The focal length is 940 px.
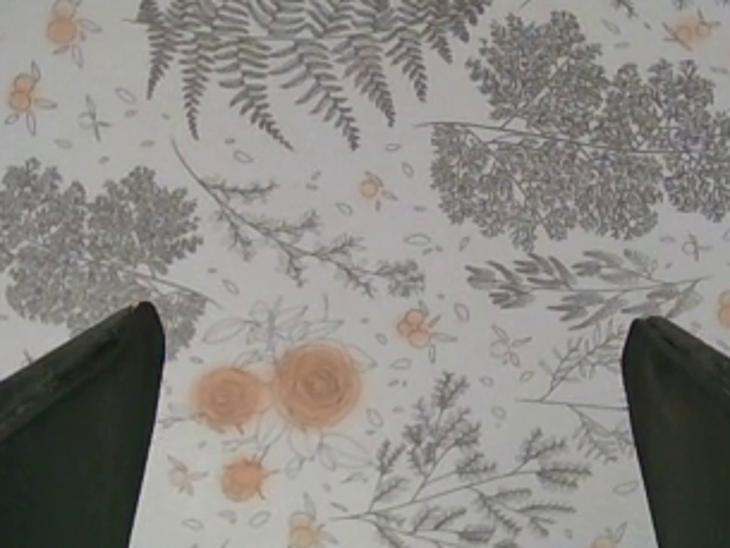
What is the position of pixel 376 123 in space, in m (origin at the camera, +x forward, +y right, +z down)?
(0.424, 0.006, -0.069)

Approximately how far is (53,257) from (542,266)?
0.223 metres

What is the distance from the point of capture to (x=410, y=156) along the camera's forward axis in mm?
425

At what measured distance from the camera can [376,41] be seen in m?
0.420

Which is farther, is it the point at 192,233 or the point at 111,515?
the point at 192,233

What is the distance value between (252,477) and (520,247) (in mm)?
163

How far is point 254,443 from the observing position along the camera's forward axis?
44.3cm

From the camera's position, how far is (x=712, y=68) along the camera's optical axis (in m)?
0.416

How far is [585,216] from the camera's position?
0.425m

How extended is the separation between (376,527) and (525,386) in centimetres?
9.5

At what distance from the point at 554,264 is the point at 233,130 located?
158mm

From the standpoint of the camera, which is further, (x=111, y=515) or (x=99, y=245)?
(x=99, y=245)

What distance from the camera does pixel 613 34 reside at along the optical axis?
416 millimetres

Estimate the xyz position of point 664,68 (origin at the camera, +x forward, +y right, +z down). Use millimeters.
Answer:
(417, 136, -93)

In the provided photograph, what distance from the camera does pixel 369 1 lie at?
418 millimetres

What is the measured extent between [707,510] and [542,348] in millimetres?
328

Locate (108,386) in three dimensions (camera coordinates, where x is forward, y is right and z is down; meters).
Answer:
(0.124, -0.033, 0.014)

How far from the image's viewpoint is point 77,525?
114 mm

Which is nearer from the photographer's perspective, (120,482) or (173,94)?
(120,482)

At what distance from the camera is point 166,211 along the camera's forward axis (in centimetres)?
43.2

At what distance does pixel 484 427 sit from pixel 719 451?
13.34 inches
